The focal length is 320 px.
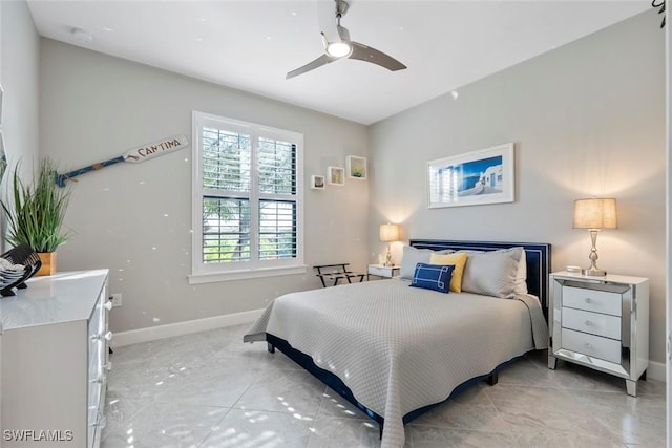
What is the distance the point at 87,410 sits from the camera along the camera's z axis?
968 mm

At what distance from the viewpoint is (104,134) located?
9.65 feet

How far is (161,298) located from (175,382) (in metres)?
1.14

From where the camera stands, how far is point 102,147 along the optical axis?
293 centimetres

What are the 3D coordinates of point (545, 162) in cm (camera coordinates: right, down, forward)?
(197, -58, 298)

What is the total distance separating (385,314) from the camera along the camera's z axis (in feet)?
7.00

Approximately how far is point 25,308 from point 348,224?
3.82 m

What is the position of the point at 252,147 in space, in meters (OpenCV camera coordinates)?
(-1.00, -0.92, 3.80)

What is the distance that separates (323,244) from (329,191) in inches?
30.0

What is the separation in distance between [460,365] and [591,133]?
230cm

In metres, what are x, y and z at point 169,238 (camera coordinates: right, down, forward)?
(-1.72, 0.15, 3.27)

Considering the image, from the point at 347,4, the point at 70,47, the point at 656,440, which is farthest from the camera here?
the point at 70,47

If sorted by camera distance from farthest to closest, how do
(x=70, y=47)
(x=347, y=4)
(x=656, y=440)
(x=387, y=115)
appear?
1. (x=387, y=115)
2. (x=70, y=47)
3. (x=347, y=4)
4. (x=656, y=440)

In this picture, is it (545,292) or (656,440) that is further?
(545,292)

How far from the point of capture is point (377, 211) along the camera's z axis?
479 centimetres

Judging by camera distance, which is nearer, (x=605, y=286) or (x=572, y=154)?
(x=605, y=286)

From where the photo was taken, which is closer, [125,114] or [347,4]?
[347,4]

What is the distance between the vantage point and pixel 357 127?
4848mm

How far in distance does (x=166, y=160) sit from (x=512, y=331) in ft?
11.6

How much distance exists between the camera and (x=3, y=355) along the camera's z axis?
86cm

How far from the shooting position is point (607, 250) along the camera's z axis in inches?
102

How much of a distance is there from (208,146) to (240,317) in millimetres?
1991

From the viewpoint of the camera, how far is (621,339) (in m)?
2.20
